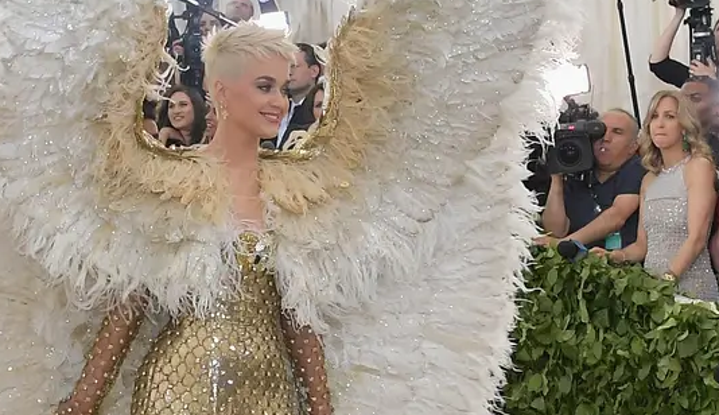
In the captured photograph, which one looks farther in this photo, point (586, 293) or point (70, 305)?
point (586, 293)

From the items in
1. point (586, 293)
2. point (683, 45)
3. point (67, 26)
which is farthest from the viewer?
point (683, 45)

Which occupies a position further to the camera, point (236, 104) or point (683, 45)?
point (683, 45)

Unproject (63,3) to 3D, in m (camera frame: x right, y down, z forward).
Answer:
(-0.60, -0.41, 3.64)

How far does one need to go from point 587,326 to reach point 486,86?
9.28ft

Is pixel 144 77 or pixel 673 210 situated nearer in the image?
pixel 144 77

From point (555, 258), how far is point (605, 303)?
371 millimetres

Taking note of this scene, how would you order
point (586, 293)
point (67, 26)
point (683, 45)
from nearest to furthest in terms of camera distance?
point (67, 26), point (586, 293), point (683, 45)

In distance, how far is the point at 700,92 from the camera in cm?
753

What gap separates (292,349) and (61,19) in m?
0.87

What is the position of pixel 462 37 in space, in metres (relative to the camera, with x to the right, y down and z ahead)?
(0.23, -0.38, 3.95)

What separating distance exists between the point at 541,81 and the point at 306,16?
384 inches

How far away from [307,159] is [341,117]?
123 mm

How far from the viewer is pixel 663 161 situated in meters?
7.05

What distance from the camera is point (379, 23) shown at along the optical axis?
3962mm

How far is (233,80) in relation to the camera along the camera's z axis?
384cm

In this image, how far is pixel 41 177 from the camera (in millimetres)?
3704

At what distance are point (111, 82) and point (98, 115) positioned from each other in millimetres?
73

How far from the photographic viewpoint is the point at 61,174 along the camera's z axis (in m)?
3.72

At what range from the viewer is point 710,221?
6.79 metres

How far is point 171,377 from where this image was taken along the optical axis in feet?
12.2

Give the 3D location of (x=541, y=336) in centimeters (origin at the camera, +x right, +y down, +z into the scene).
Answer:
(71, 50, 688)

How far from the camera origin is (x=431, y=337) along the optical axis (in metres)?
4.12
